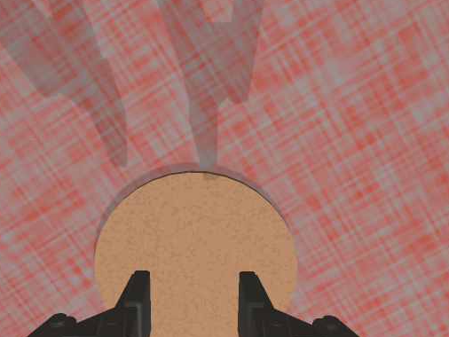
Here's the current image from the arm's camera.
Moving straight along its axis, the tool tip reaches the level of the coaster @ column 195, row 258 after 4.5 centimeters.
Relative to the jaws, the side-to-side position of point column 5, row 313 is 9.8 centimeters to the left.
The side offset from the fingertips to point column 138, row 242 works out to 2.7 centimeters to the left.
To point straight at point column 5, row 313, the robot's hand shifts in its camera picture down.
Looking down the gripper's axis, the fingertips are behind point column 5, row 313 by 5.2 centimeters.
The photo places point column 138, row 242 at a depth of 18.2 centimeters.
